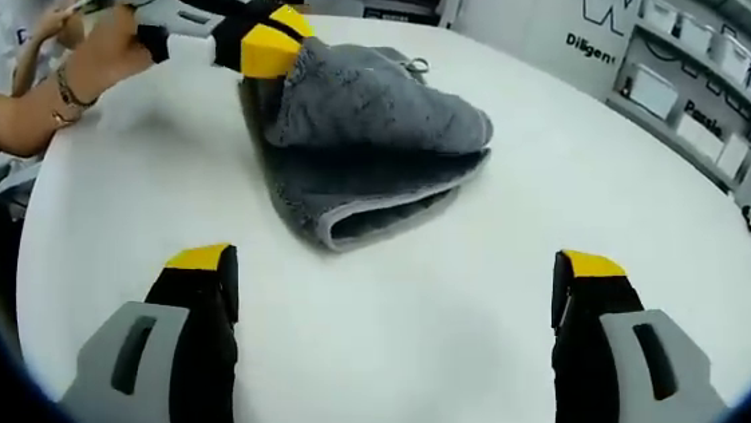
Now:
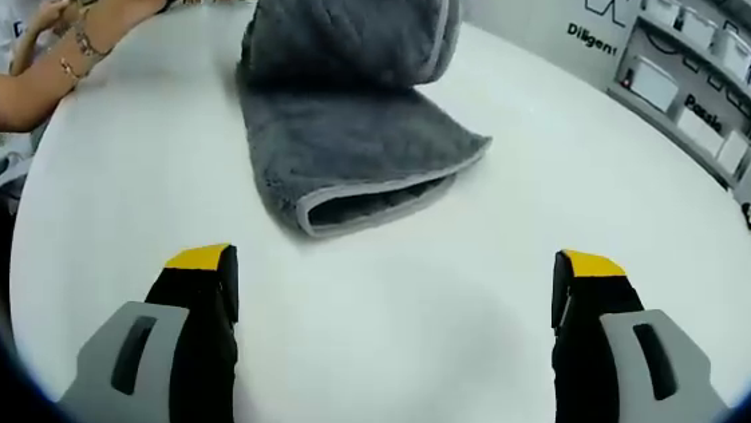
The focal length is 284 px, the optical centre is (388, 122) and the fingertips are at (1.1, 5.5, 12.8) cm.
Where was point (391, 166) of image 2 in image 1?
[401, 181]
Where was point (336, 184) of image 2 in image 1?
[353, 200]
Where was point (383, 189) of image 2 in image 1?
[395, 203]
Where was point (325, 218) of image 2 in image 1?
[345, 233]
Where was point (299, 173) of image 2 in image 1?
[317, 191]
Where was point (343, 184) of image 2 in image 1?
[359, 200]
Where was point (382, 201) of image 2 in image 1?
[394, 214]
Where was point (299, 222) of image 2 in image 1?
[321, 238]
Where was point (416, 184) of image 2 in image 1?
[425, 196]
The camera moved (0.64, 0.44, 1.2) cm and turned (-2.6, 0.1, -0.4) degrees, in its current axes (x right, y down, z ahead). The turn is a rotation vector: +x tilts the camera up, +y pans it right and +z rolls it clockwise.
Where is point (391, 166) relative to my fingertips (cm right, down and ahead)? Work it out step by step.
Match in image 1: (401, 181)
Lens distortion: small
Without the rotation = (401, 181) rotated by (2.6, -0.1, 0.4) degrees = (400, 168)
Disparity in x = 400 - 391 = 9 px, too small to triangulate
Depth ≈ 17.6 cm
Right of the camera = (x - centre x) * depth / focal length = (391 - 388) * 17.6 / 284 = 0.2 cm
Down from the camera = (y - centre y) * depth / focal length = (166 - 122) * 17.6 / 284 = 2.7 cm
From the fingertips = (right, down, depth) - fingertips = (0.2, 2.7, 17.6) - (1.1, 5.5, 12.8) = (-0.9, -2.8, 4.8) cm
Between the fingers? no
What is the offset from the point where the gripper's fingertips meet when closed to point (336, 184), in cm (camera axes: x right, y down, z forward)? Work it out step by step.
Match in image 1: (353, 200)
Lens distortion: small
Without the rotation = (353, 200) rotated by (2.6, -0.1, 0.4) degrees = (352, 186)
Disparity in x = 352 - 336 = 16 px
Pixels from centre = 352 - 388 = -36 px
Depth = (focal length * move right - pixels from centre * move ahead) / disparity = (284 * 0.64 - (-36) * 1.2) / 16 = (181.76 - (-43.2)) / 16 = 224.96 / 16 = 14.1 cm
Right of the camera = (x - centre x) * depth / focal length = (336 - 388) * 14.1 / 284 = -2.6 cm
Down from the camera = (y - centre y) * depth / focal length = (184 - 122) * 14.1 / 284 = 3.1 cm
From the fingertips = (right, down, depth) - fingertips = (-2.6, 3.1, 14.1) - (1.1, 5.5, 12.8) = (-3.7, -2.4, 1.3) cm
Between the fingers? no
